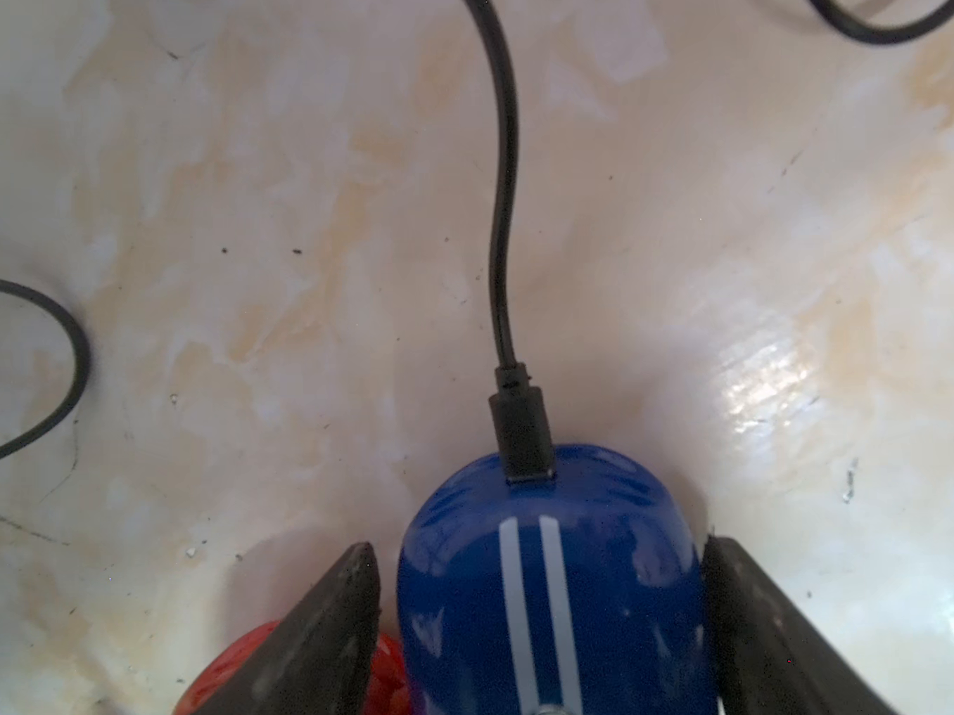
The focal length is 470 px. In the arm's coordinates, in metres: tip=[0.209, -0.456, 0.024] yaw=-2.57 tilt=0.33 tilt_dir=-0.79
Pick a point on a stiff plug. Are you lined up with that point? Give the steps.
Stiff plug: pixel (521, 429)
Where the gripper would land: (531, 576)
Offset right in the picture ≈ -0.001 m
Offset up in the picture ≈ 0.032 m
Picture right, in the arm's axes = (cos(yaw), sin(yaw)) = (cos(-2.57), sin(-2.57)) = (-0.841, -0.541)
Picture up, in the arm's axes = (-sin(yaw), cos(yaw)) = (0.541, -0.841)
Move = offset right * picture right + offset up * picture up = -0.001 * (-0.841, -0.541) + 0.032 * (0.541, -0.841) = (0.018, -0.026) m
New position = tip + move = (0.209, -0.456) + (0.018, -0.026) = (0.227, -0.482) m
Length of the move = sqrt(0.018^2 + (-0.026)^2) = 0.032 m
Lined up (within 0.02 m)? 0.032 >= 0.02, so no
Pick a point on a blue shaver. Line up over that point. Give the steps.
Blue shaver: pixel (613, 604)
Where the gripper would land: (531, 576)
Offset right in the picture ≈ 0.015 m
Offset up in the picture ≈ 0.009 m, ignoring height (the point only appears below the landing spot because of the viewpoint)
Picture right, in the arm's axes = (cos(yaw), sin(yaw)) = (cos(-2.57), sin(-2.57)) = (-0.841, -0.541)
Picture up, in the arm's axes = (-sin(yaw), cos(yaw)) = (0.541, -0.841)
Move = offset right * picture right + offset up * picture up = 0.015 * (-0.841, -0.541) + 0.009 * (0.541, -0.841) = (-0.008, -0.016) m
New position = tip + move = (0.209, -0.456) + (-0.008, -0.016) = (0.201, -0.472) m
Length of the move = sqrt((-0.008)^2 + (-0.016)^2) = 0.018 m
Lined up already (within 0.02 m)? 0.018 < 0.02, so yes
